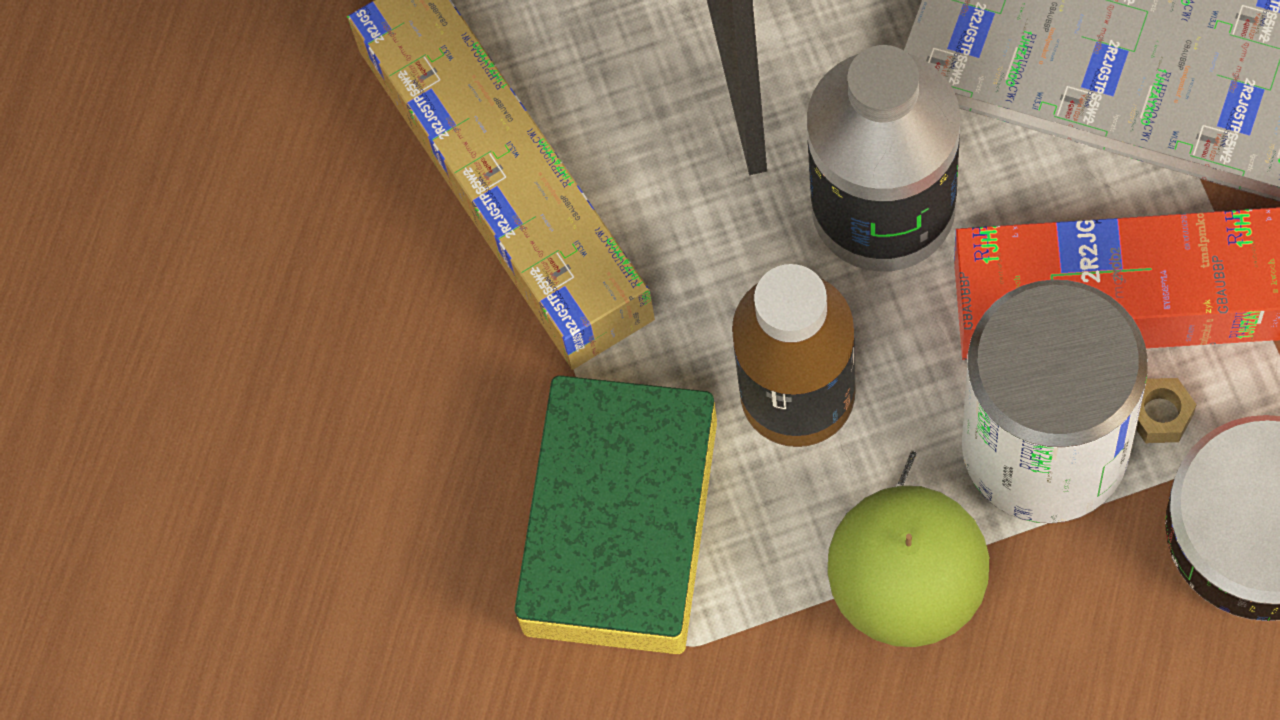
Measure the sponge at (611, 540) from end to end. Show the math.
Real size ≈ 11.6 cm
Opposite edges: (597, 644), (634, 383)
Size in the image = √((634 − 597)² + (644 − 383)²) = 264 px
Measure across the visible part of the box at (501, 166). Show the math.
Real size ≈ 4.8 cm
Opposite edges: (457, 196), (545, 138)
Size in the image = √((545 − 457)² + (196 − 138)²) = 105 px
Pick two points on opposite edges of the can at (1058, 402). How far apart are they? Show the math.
Real size ≈ 7.1 cm
Opposite edges: (966, 384), (1137, 418)
Size in the image = √((1137 − 966)² + (418 − 384)²) = 174 px
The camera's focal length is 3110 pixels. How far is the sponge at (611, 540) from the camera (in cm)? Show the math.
Depth = focal length × real size ÷ size in the image = 3110 × 11.6 ÷ 264 = 136.7 cm
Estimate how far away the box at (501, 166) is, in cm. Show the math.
Depth = focal length × real size ÷ size in the image = 3110 × 4.8 ÷ 105 = 142.2 cm
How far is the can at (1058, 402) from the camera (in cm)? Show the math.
Depth = focal length × real size ÷ size in the image = 3110 × 7.1 ÷ 174 = 126.9 cm
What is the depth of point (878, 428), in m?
1.39
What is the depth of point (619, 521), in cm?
135.2
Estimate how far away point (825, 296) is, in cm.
129.6
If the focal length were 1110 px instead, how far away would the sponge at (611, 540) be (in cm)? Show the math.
Depth = focal length × real size ÷ size in the image = 1110 × 11.6 ÷ 264 = 48.8 cm
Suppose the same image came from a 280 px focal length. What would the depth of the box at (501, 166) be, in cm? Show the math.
Depth = focal length × real size ÷ size in the image = 280 × 4.8 ÷ 105 = 12.8 cm
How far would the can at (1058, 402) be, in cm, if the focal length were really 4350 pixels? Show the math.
Depth = focal length × real size ÷ size in the image = 4350 × 7.1 ÷ 174 = 177.5 cm
